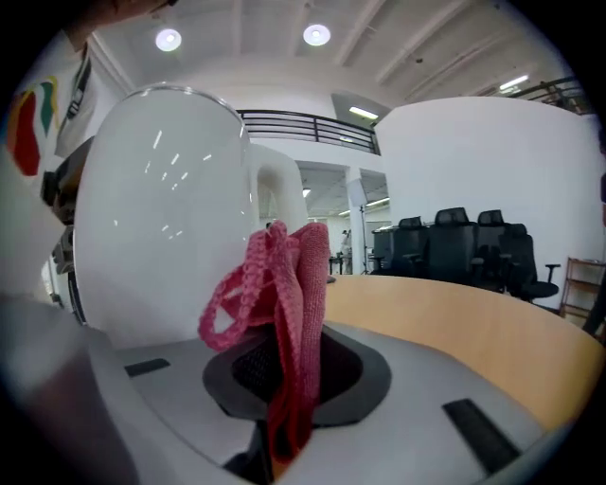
Is the camera more than 4 ft away from the surface at (350, 136)?
Answer: Yes.
The surface at (384, 168) closer than the surface at (422, 190)?
Answer: No.
What's the camera depth reading for the surface at (418, 276)?
Answer: Looks like 4.1 ft.
Calculate the distance from the surface at (418, 276) to the surface at (329, 206).
Answer: Approximately 13.0 ft.
What is the true 3D distance from the surface at (350, 136) to the surface at (420, 236)?
Answer: 8.9 ft
What distance separates the surface at (384, 168) from the surface at (337, 225)?
Answer: 7.8 ft or so.
